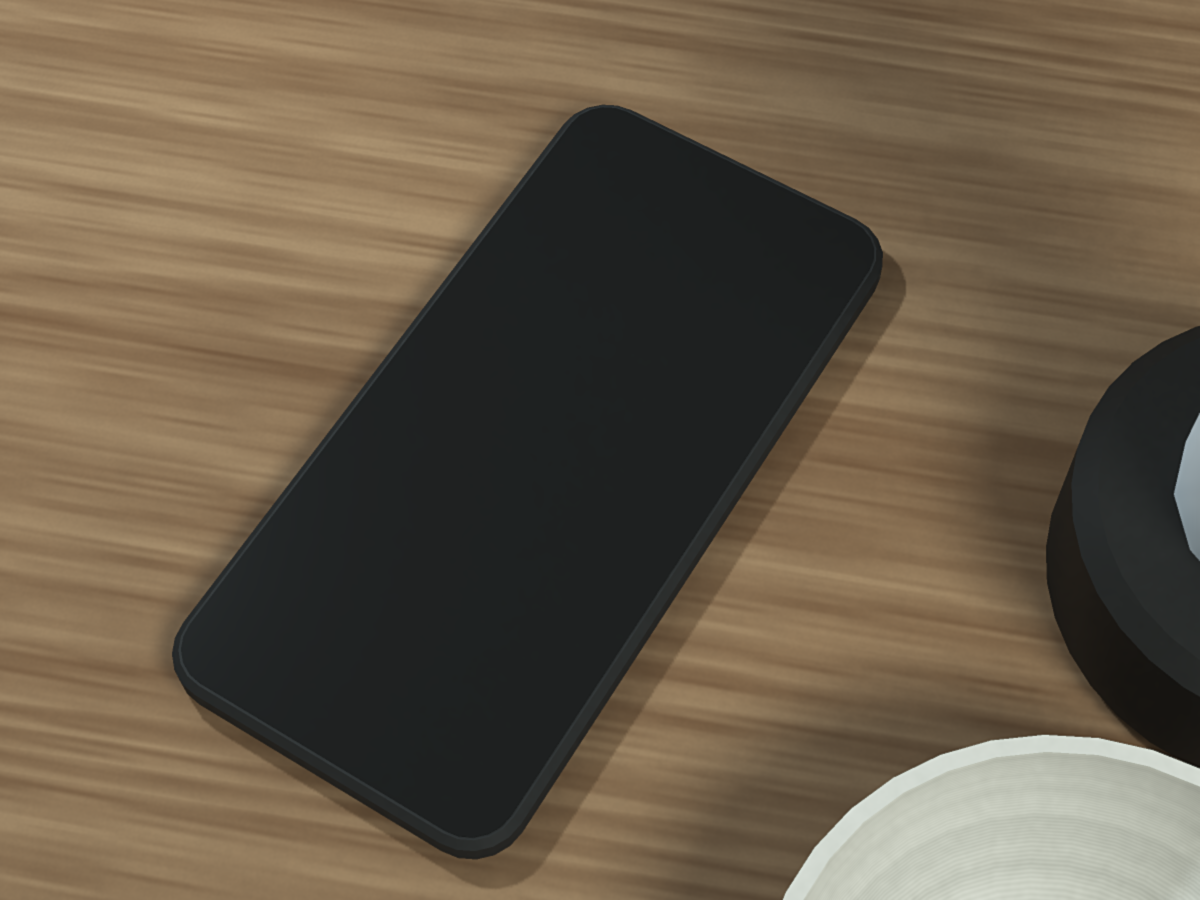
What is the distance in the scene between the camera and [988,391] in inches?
16.91

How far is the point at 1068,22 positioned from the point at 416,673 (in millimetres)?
210

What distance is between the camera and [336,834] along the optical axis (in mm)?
388

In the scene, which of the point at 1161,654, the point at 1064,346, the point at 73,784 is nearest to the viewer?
the point at 1161,654

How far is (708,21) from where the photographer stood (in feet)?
1.558

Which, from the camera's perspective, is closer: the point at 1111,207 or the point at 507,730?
the point at 507,730

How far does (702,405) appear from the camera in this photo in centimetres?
41.9

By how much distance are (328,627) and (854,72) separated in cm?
17.2

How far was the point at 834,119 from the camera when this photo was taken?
46.2 cm

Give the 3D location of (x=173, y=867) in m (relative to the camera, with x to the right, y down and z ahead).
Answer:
(-0.077, 0.076, 0.385)

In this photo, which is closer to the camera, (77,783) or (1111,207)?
(77,783)

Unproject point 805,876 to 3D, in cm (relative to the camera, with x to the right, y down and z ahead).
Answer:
(3.4, 7.0, 34.7)

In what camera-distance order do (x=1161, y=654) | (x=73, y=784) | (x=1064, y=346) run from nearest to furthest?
(x=1161, y=654)
(x=73, y=784)
(x=1064, y=346)

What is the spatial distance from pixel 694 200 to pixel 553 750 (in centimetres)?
12.4

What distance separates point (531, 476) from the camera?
1.353 feet

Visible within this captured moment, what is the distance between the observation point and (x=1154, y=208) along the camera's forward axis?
450 mm

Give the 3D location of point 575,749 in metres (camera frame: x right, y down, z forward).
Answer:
(-0.005, 0.055, 0.392)

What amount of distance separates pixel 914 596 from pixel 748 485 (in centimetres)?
3.9

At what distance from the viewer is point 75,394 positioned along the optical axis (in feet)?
1.417

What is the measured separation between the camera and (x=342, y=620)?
0.399 meters

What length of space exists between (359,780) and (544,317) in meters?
0.103
